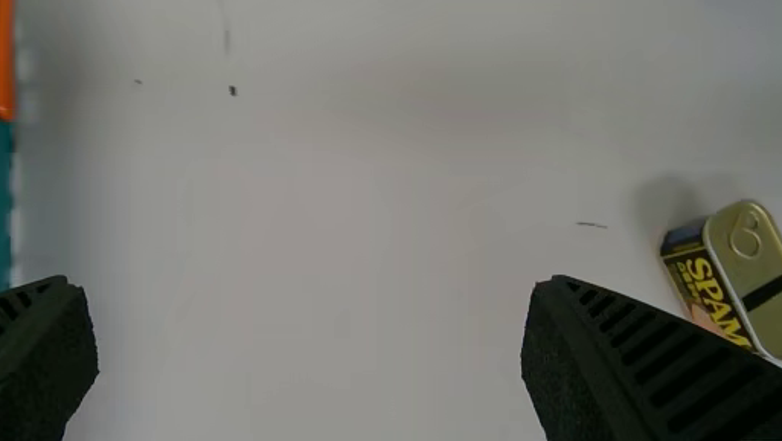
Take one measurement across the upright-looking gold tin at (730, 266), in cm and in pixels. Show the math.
Actual span ≈ 9.4 cm
Endpoints: (706, 217), (776, 358)
Span in pixels = √((776 − 706)² + (358 − 217)²) = 157 px
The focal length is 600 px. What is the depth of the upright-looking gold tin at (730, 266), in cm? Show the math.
Distance = focal length × actual span / span in pixels = 600 × 9.4 / 157 = 35.9 cm
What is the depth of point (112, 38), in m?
0.37
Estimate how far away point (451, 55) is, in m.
0.41
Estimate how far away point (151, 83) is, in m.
0.37
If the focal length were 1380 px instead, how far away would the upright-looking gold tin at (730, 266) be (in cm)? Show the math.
Distance = focal length × actual span / span in pixels = 1380 × 9.4 / 157 = 82.6 cm
